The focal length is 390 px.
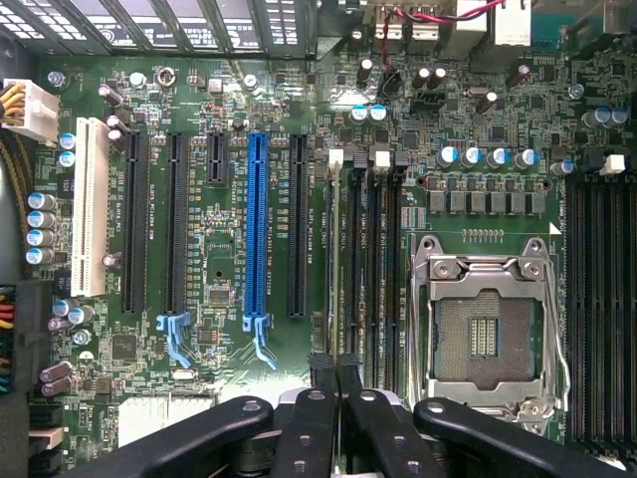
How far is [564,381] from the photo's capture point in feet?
0.649

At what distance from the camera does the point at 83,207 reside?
18.6 cm

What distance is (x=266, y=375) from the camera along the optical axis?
199 millimetres

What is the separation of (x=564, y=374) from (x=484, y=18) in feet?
0.585

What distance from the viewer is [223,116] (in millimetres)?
202

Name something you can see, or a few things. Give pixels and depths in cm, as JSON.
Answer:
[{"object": "socket", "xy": [489, 328], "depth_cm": 19.9}, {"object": "ram", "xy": [331, 259], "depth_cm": 20.0}]

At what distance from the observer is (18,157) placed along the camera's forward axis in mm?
191

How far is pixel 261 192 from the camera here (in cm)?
19.5

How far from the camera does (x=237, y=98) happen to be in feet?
0.665

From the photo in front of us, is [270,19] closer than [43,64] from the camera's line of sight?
Yes

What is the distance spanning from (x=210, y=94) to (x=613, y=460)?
26.9 cm

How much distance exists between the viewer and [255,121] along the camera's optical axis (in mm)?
202

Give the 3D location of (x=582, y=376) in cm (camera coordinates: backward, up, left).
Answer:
(-19.9, -6.9, -13.6)

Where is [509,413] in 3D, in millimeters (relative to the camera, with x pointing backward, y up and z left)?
(-196, -86, -97)

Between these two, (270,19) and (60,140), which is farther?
(60,140)

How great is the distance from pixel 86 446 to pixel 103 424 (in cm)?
1.4

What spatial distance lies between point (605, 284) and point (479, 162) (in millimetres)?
91
